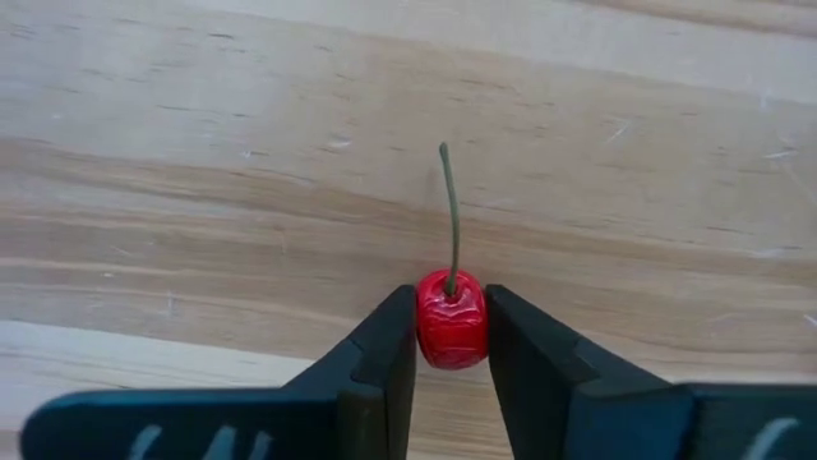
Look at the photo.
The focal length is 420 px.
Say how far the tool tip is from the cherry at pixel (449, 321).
12 millimeters away.

